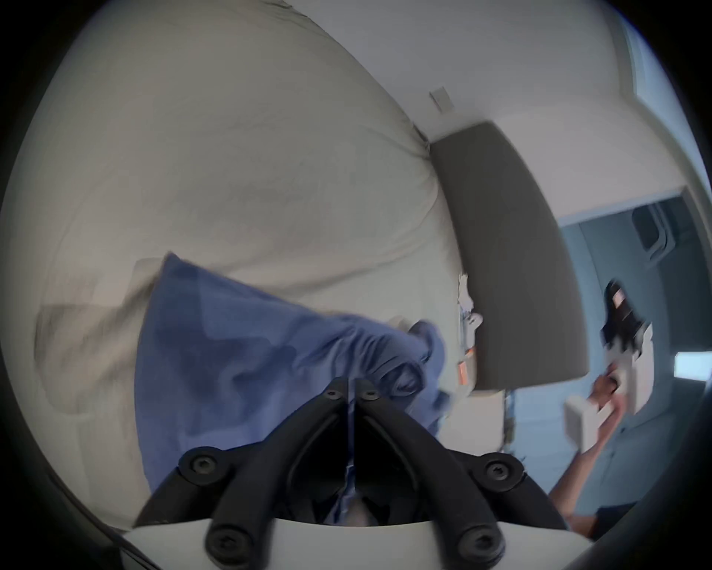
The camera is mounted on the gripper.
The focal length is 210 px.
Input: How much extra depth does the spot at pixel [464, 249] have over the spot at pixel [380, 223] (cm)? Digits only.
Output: 51.0
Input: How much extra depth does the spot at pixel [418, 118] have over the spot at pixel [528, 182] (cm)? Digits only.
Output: 32.4
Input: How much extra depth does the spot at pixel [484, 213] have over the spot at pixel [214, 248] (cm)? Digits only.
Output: 68.9
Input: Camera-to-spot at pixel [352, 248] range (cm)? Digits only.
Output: 29.4
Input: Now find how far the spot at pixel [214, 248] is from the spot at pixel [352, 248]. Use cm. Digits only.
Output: 18.4
